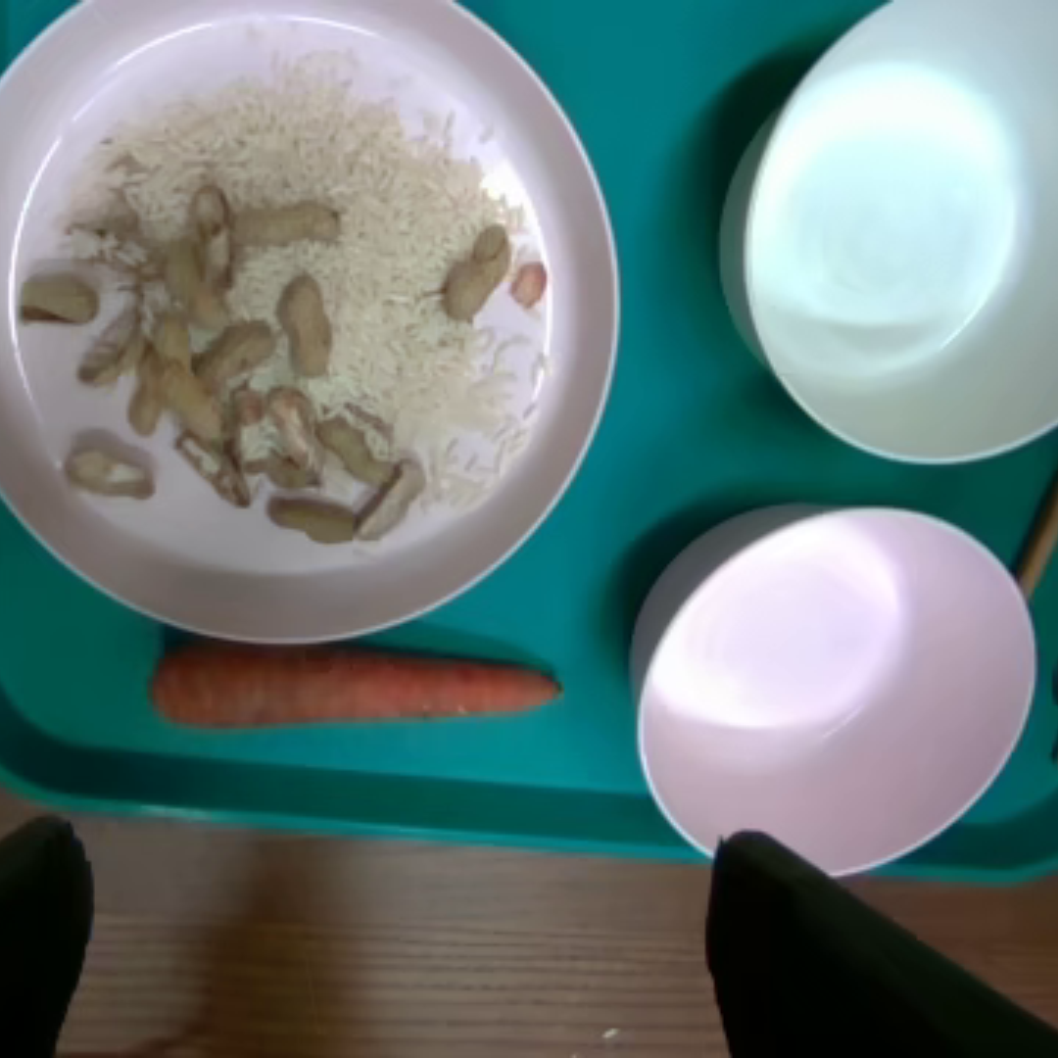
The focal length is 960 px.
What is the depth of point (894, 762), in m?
0.310
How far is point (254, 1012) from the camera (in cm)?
35.3
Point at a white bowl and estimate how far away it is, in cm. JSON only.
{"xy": [833, 630], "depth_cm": 31.8}
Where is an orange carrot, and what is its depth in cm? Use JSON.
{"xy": [227, 686], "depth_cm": 28.5}
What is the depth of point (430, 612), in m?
0.312
